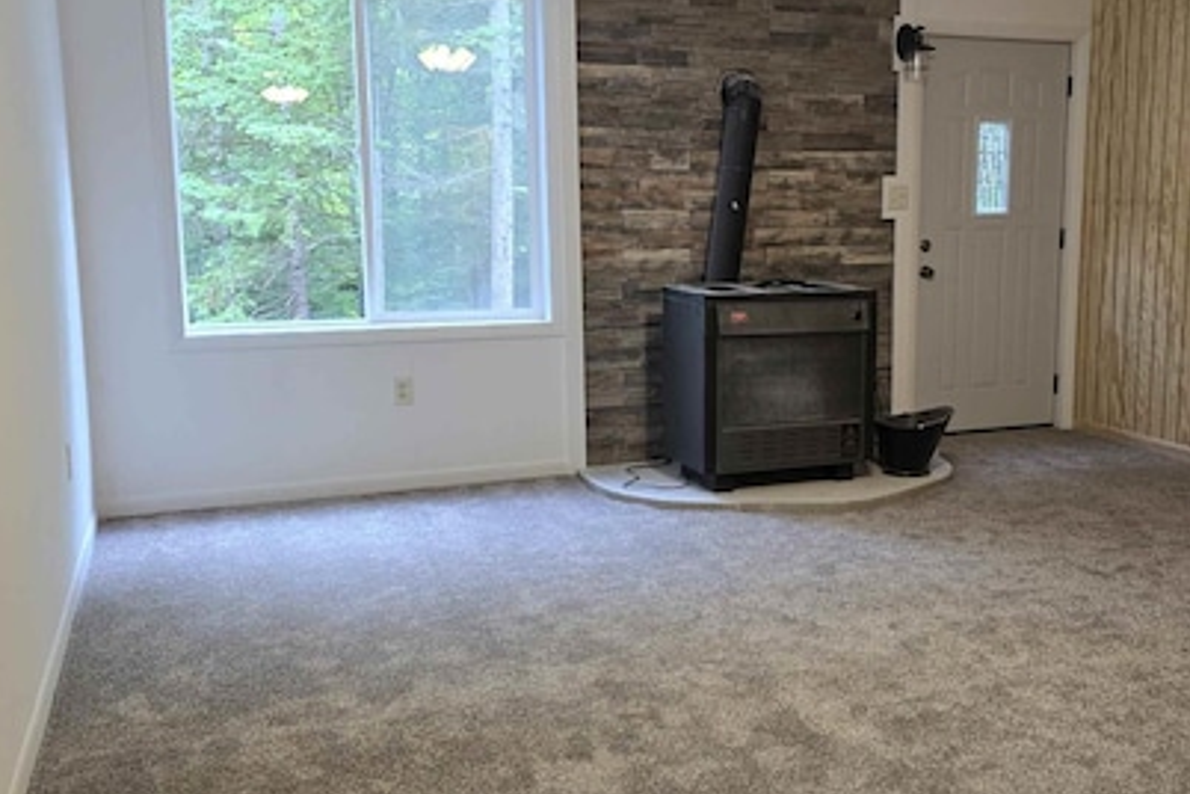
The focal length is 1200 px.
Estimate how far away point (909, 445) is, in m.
4.992
